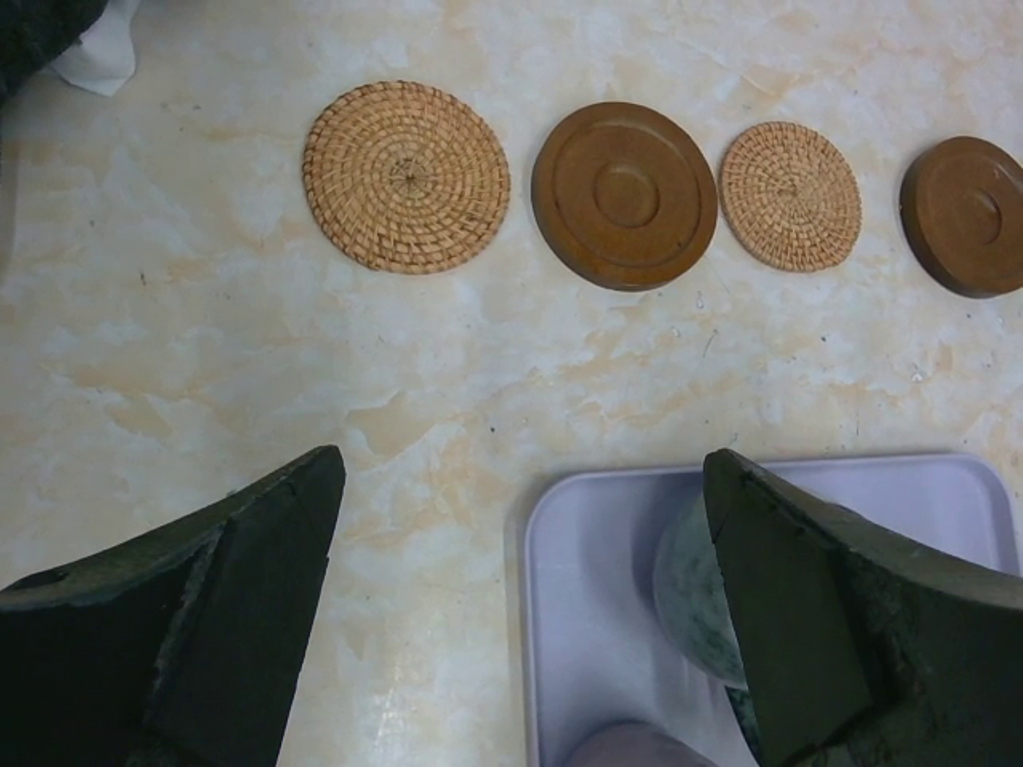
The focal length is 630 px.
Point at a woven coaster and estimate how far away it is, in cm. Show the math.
Pixel: (403, 166)
Endpoints: (304, 178), (509, 178)
Apparent size = 509 − 304 = 205 px
True size ≈ 10.6 cm
Distance = focal length × true size ÷ apparent size = 630 × 10.6 ÷ 205 = 32.6 cm
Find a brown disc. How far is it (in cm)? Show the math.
Pixel: (624, 182)
Endpoints: (555, 128), (691, 264)
Apparent size = √((691 − 555)² + (264 − 128)²) = 192 px
True size ≈ 10.6 cm
Distance = focal length × true size ÷ apparent size = 630 × 10.6 ÷ 192 = 34.8 cm
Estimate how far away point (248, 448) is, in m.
0.29
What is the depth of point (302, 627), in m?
0.12
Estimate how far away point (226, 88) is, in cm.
31.3
